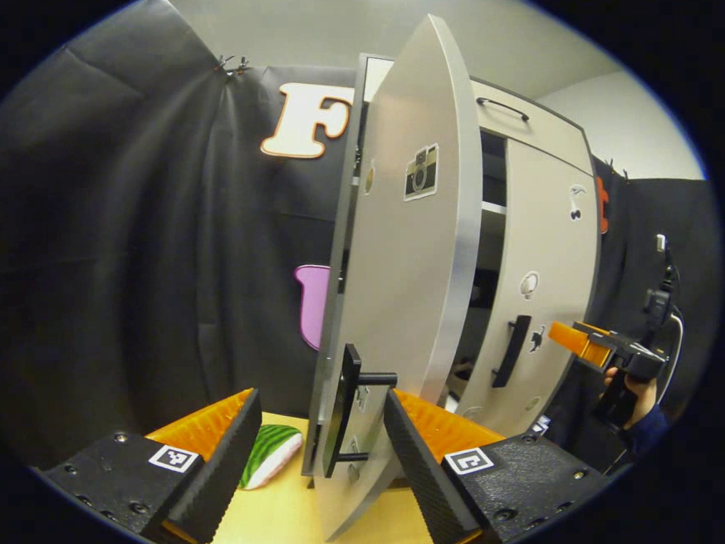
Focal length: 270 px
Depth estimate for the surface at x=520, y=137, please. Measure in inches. 13.5 inches
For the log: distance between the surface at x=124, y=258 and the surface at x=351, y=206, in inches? 16.1 inches
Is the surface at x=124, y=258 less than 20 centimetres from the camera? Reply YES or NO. NO
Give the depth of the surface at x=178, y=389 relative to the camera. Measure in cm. 48.1 centimetres
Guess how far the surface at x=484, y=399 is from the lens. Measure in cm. 37.2 centimetres
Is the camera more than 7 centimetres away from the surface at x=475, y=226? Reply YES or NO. YES
